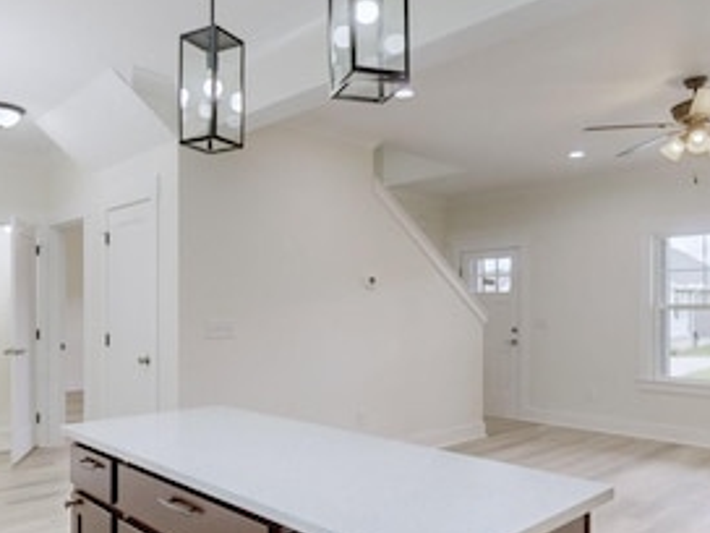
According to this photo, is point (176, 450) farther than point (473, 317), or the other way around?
point (473, 317)

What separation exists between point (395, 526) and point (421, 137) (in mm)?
4285

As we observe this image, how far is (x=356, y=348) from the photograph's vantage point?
16.9 feet

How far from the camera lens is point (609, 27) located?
3332 mm

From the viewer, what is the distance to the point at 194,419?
2.33 metres

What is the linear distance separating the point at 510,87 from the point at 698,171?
318 centimetres

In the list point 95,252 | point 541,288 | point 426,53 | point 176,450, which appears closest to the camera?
point 176,450

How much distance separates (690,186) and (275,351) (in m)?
4.45

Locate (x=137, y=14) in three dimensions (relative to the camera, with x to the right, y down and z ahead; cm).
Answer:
(-106, -120, 303)

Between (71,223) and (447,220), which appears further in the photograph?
(447,220)

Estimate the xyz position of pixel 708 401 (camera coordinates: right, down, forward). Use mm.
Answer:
(3286, 1292, 6200)

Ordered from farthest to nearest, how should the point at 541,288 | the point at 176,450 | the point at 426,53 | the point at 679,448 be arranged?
the point at 541,288 → the point at 679,448 → the point at 426,53 → the point at 176,450

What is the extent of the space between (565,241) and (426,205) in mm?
1697

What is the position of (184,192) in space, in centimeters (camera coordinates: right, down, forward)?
(-113, -47, 404)

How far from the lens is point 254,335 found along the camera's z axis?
4403mm

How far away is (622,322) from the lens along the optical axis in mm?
6788

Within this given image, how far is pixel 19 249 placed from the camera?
5031 millimetres

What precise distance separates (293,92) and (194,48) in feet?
4.29

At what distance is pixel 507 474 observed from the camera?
1.66 meters

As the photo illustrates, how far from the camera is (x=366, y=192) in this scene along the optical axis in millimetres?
5341

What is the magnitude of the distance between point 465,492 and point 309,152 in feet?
12.2

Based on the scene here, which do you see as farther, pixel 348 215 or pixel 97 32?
pixel 348 215

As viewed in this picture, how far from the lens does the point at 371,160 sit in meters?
5.37
